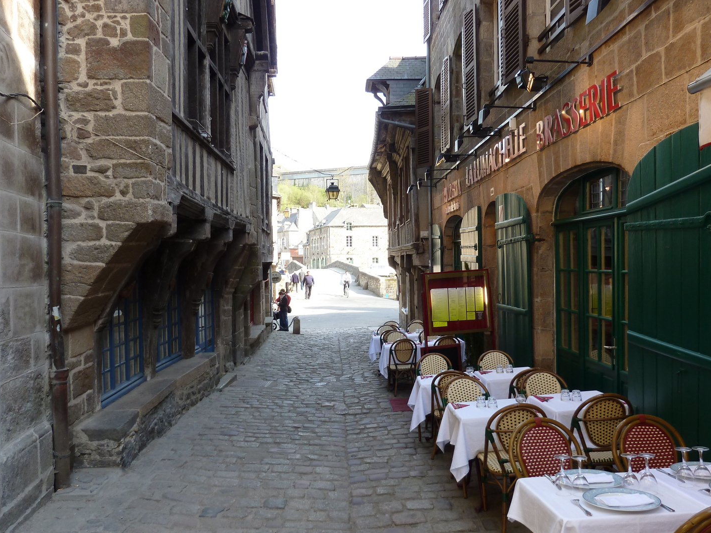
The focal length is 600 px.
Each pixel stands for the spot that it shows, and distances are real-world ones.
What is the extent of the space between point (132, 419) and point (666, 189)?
15.6 feet

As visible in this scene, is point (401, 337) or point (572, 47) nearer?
point (572, 47)

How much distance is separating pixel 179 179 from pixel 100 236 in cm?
129

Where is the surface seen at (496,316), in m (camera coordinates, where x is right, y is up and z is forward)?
(2.11, -0.76, 9.00)

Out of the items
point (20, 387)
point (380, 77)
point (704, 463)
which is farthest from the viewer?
point (380, 77)

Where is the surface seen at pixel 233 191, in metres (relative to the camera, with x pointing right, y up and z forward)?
(-1.81, 1.12, 8.85)

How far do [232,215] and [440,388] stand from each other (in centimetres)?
438

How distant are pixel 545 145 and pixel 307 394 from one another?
197 inches

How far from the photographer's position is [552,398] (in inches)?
210

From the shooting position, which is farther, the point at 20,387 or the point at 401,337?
the point at 401,337

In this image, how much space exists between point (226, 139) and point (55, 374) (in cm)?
481

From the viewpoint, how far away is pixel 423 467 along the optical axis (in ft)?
17.8

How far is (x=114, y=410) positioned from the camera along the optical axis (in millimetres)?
5520

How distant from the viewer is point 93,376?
535 centimetres

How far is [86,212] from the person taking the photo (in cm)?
486

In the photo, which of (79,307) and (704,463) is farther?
(79,307)

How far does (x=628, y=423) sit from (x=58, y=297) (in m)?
4.25

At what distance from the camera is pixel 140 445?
562cm

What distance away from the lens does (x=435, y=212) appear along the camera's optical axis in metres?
12.8

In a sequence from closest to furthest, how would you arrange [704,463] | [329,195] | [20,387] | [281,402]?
[704,463] < [20,387] < [281,402] < [329,195]

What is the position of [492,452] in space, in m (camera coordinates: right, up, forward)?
(1.05, -1.43, 4.58)

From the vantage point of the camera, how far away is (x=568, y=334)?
678 centimetres

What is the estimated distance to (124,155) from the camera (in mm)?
4883
